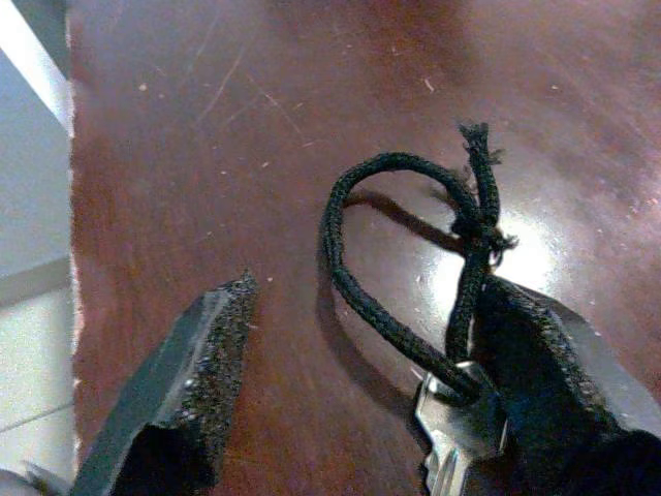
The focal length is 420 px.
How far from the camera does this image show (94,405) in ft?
0.333

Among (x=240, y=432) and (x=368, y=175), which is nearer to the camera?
(x=240, y=432)

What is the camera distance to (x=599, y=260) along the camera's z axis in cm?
11.1

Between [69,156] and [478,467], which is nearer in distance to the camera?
[478,467]

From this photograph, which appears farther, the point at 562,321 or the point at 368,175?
the point at 368,175

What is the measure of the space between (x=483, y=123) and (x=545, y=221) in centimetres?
4.0

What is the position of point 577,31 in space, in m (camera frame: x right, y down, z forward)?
(0.094, -0.080, 0.160)

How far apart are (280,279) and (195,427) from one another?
0.053m

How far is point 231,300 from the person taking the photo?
0.287ft

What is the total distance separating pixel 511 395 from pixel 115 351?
0.097m

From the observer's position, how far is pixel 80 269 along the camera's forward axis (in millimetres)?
124

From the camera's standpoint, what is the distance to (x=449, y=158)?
132mm

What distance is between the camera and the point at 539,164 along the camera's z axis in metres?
0.128

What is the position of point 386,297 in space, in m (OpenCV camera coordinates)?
(0.015, 0.015, 0.112)

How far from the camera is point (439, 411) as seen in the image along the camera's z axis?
0.307 ft

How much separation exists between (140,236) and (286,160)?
0.052 metres

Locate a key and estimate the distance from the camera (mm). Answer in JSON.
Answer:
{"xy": [460, 438], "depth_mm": 89}

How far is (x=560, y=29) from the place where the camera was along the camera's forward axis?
162 millimetres
